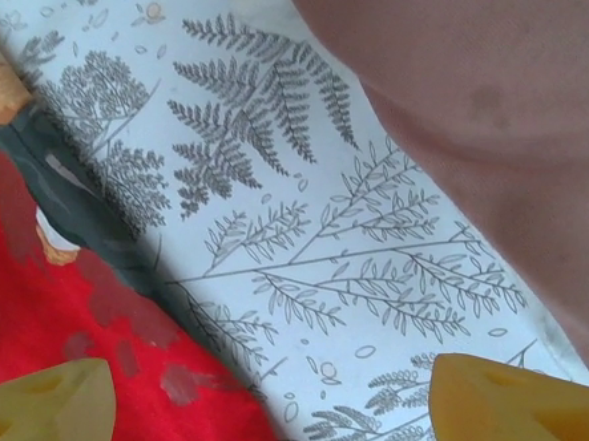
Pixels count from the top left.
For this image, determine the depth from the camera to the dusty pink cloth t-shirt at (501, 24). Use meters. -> Maybe 0.112 m.
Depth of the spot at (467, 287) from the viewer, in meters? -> Depth: 0.188 m.
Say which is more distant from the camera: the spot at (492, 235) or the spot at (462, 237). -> The spot at (462, 237), by depth.
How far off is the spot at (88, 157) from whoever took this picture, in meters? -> I'd estimate 0.249 m.
